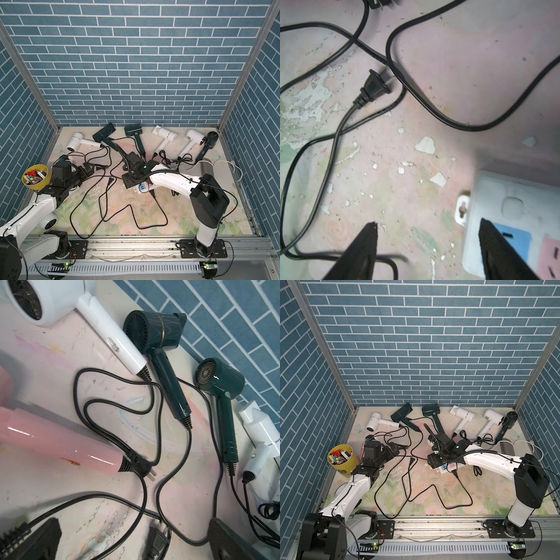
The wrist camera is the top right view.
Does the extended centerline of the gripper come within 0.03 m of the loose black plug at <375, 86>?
no
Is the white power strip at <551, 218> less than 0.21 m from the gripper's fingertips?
yes
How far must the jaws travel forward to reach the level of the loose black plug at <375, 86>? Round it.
0.12 m
